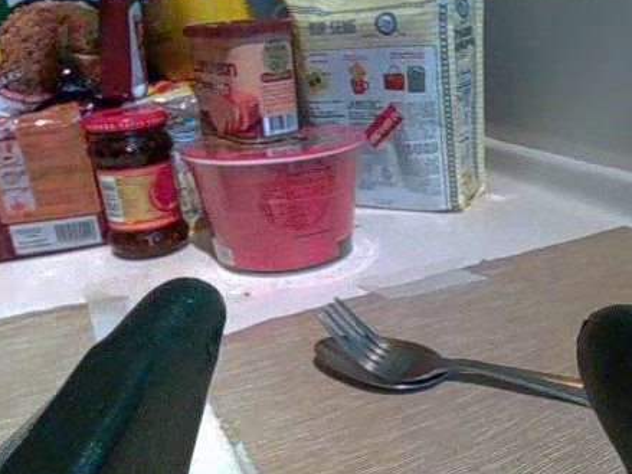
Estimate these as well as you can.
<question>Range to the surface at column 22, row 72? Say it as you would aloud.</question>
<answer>Seventeen inches</answer>
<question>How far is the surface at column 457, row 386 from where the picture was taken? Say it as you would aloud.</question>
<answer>Ten inches</answer>
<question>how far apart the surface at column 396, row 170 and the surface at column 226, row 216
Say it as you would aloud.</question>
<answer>Seven inches</answer>
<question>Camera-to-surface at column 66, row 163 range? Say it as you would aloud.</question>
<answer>Eighteen inches</answer>
